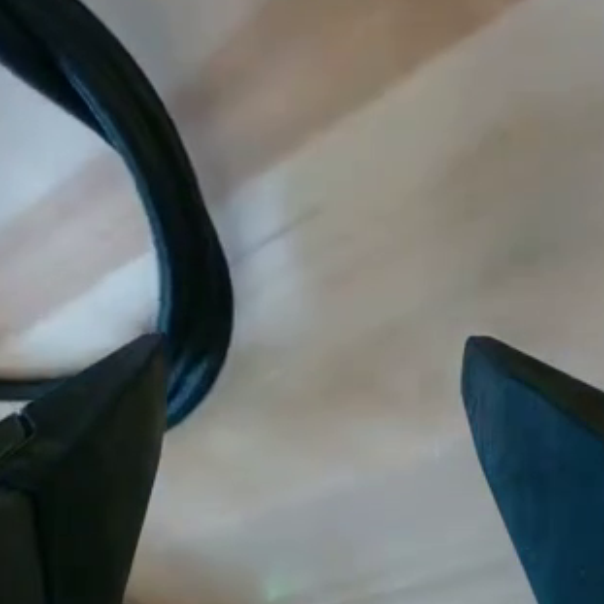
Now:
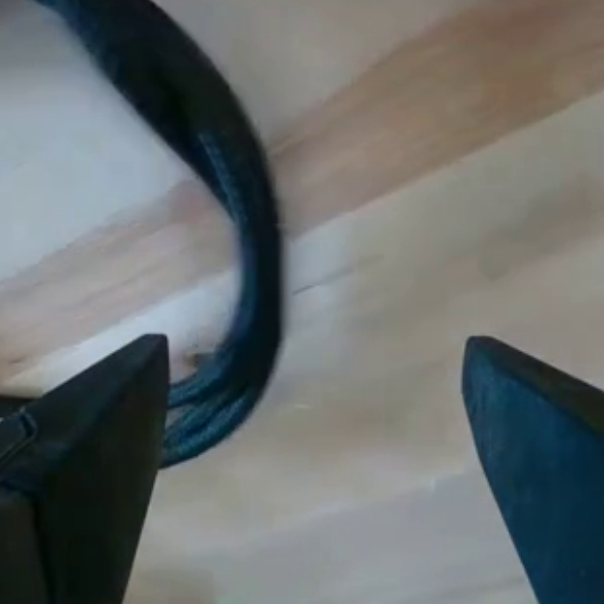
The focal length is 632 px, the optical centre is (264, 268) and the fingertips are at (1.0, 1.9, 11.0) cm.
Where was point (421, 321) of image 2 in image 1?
[388, 276]
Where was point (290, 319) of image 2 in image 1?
[238, 289]
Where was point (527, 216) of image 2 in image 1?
[477, 149]
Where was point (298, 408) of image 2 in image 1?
[271, 377]
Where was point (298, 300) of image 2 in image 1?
[243, 266]
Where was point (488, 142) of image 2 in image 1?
[415, 69]
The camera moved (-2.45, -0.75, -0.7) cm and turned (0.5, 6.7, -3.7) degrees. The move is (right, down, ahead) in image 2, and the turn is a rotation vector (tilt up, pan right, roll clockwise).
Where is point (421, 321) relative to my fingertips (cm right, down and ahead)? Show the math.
In image 1: (388, 276)
Lens distortion: small
With the camera's turn undone = (388, 276) rotated by (-0.5, -6.7, 3.7) degrees = (312, 287)
Shift in x = 312 - 421 = -109 px
Pixels from centre = 312 - 264 = 48 px
Depth = (focal length · move right - pixels from centre · move ahead) / shift = (632 · (-2.45) - 48 · (-0.7)) / (-109) = (-1548.4 - (-33.6)) / (-109) = -1514.8 / (-109) = 13.9 cm
Right of the camera = (x - centre x) · depth / focal length = (421 - 264) · 13.9 / 632 = 3.5 cm
Down from the camera = (y - centre y) · depth / focal length = (321 - 268) · 13.9 / 632 = 1.2 cm
From the fingertips = (right, down, depth) - fingertips = (3.5, 1.2, 13.9) - (1.0, 1.9, 11.0) = (2.5, -0.7, 2.9) cm
Between the fingers? no
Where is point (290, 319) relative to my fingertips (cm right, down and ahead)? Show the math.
In image 1: (238, 289)
Lens distortion: small
With the camera's turn undone = (238, 289) rotated by (-0.5, -6.7, 3.7) degrees = (162, 291)
Shift in x = 162 - 290 = -128 px
Pixels from centre = 162 - 264 = -102 px
Depth = (focal length · move right - pixels from centre · move ahead) / shift = (632 · (-2.45) - (-102) · (-0.7)) / (-128) = (-1548.4 - 71.4) / (-128) = -1619.8 / (-128) = 12.7 cm
Right of the camera = (x - centre x) · depth / focal length = (290 - 264) · 12.7 / 632 = 0.5 cm
Down from the camera = (y - centre y) · depth / focal length = (319 - 268) · 12.7 / 632 = 1.0 cm
From the fingertips = (right, down, depth) - fingertips = (0.5, 1.0, 12.7) - (1.0, 1.9, 11.0) = (-0.5, -0.9, 1.7) cm
Between the fingers? no
